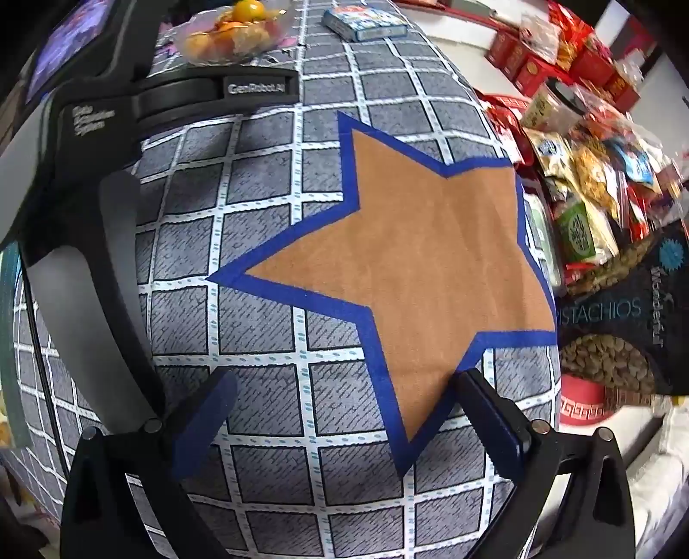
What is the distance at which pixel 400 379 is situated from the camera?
11.3 centimetres

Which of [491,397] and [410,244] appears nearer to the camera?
[491,397]

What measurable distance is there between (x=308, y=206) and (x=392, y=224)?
0.046 m

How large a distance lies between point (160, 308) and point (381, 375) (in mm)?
126

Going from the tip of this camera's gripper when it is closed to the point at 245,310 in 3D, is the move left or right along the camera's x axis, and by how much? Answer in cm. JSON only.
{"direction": "left", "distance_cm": 5.3}

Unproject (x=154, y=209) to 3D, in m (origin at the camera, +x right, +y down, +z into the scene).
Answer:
(-0.132, -0.049, 0.135)

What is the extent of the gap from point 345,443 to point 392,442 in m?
0.022

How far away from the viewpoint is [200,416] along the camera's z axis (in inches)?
2.70

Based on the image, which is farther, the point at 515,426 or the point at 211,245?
the point at 211,245

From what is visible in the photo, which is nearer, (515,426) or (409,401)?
(515,426)

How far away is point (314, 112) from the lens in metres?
0.152

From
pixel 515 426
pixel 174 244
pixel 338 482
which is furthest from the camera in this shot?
pixel 174 244

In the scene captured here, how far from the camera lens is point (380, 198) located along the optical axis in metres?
0.136

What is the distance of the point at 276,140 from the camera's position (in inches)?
5.78

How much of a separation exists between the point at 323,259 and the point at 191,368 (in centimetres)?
9.1

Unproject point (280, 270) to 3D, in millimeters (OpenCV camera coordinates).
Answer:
(-35, -5, 126)

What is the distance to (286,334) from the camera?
11.8 centimetres

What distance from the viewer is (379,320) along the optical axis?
12.0cm

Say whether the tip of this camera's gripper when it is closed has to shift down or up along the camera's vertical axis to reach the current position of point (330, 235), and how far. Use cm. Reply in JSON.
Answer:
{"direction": "up", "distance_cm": 6.0}

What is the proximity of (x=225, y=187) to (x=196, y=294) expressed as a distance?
0.067 meters

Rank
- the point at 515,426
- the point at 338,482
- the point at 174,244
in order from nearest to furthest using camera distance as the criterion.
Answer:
the point at 515,426 → the point at 338,482 → the point at 174,244

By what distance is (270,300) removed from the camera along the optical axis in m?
0.122

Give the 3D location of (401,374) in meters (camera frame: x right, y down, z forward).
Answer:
(0.024, 0.043, 0.114)

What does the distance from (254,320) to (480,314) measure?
111 mm

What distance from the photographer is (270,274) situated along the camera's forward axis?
0.411 ft

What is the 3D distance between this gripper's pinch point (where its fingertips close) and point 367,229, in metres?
0.063

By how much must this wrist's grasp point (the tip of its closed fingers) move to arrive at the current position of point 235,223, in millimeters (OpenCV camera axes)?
(-64, -69, 3)
